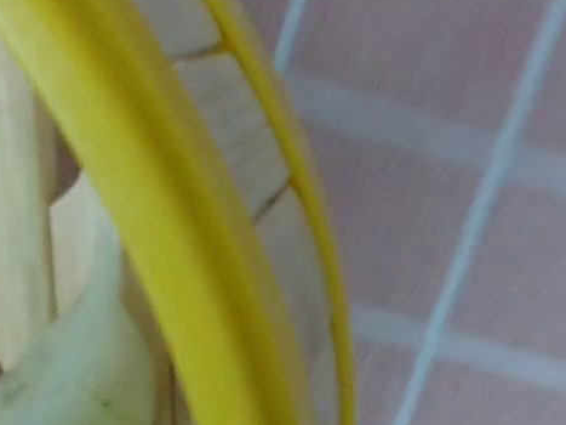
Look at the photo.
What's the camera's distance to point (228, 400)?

The depth is 8.1cm.

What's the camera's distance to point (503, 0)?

The depth is 21.4cm.

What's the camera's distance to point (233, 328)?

The depth is 8.0cm.

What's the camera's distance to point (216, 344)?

The depth is 8.0cm.

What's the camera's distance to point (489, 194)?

The depth is 22.7cm.

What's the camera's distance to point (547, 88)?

The depth is 22.0cm.

